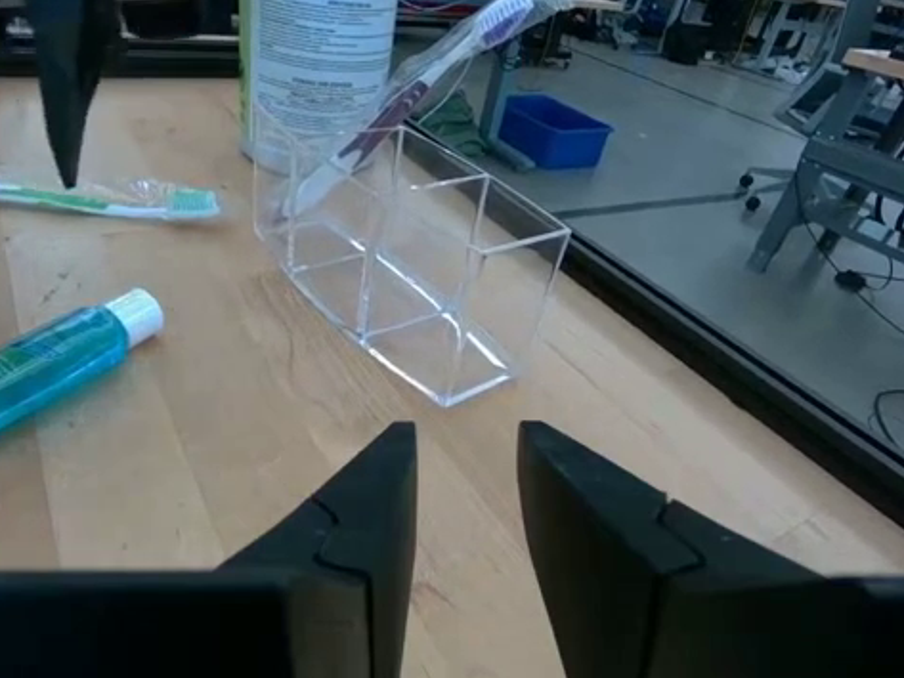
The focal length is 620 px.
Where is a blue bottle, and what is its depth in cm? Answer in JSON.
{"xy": [14, 381], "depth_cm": 22.8}
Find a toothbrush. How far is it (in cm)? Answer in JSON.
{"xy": [193, 203], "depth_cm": 37.4}
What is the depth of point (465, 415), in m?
0.276
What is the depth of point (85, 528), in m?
0.203
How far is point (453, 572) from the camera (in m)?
0.211
